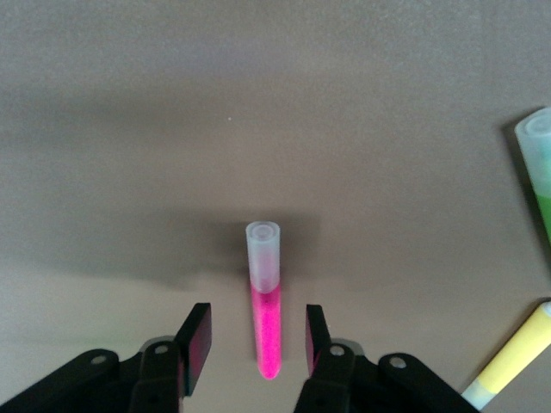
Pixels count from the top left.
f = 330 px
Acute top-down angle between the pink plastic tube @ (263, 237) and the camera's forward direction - 0 degrees
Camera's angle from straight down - 38 degrees
